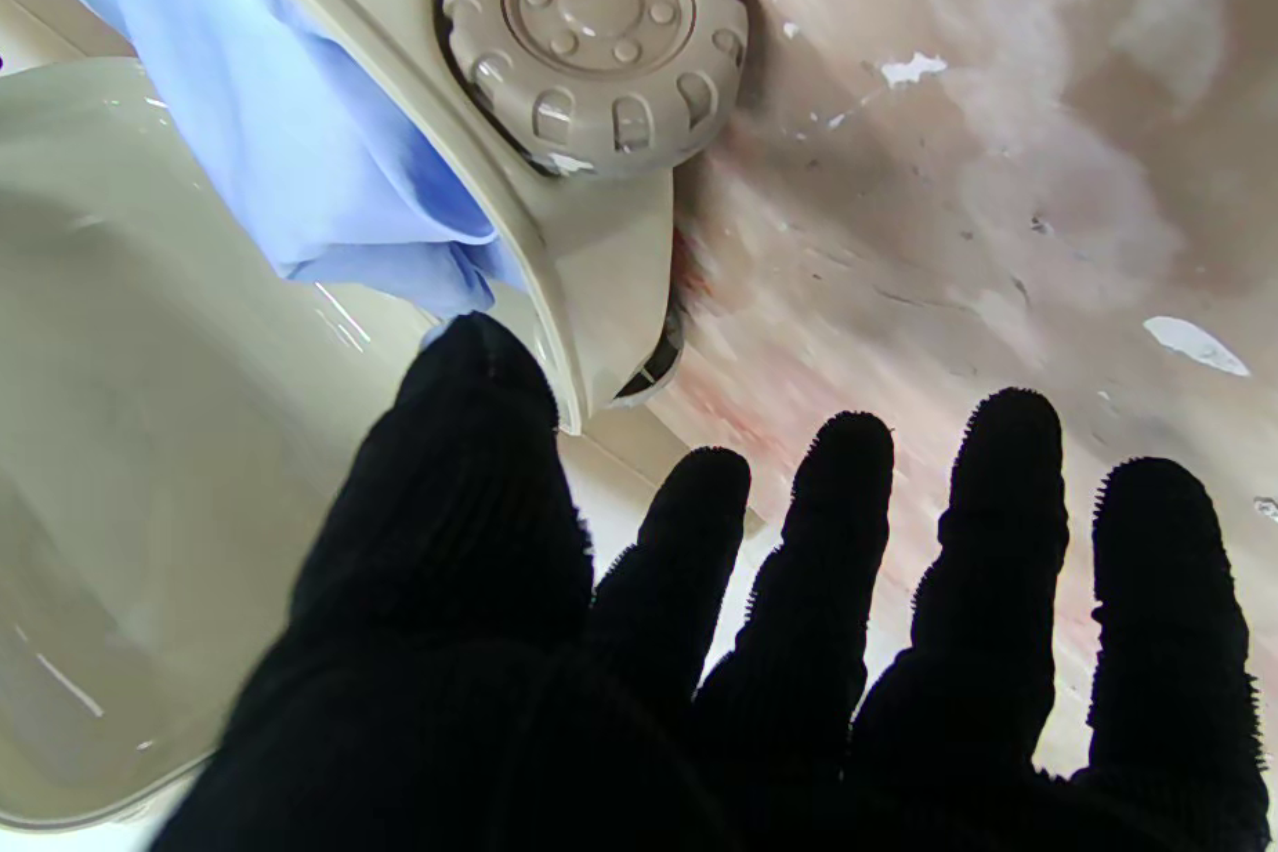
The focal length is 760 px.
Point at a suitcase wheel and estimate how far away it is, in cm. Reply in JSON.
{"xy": [600, 8], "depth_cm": 14.0}
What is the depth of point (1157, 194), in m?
0.12
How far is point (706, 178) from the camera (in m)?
0.22
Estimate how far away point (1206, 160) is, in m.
0.11
